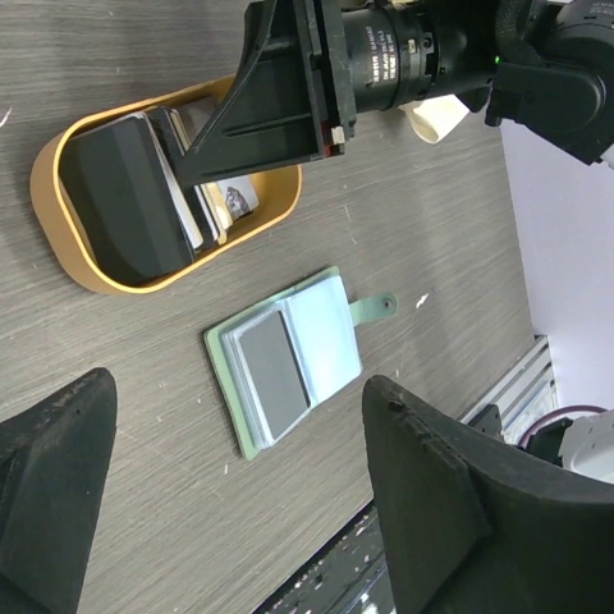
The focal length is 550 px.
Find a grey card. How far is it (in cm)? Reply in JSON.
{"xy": [266, 342], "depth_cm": 41.6}
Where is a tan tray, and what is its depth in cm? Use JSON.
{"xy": [278, 184], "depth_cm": 41.0}
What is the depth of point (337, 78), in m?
0.287
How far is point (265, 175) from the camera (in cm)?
41.5
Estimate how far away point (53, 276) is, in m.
0.323
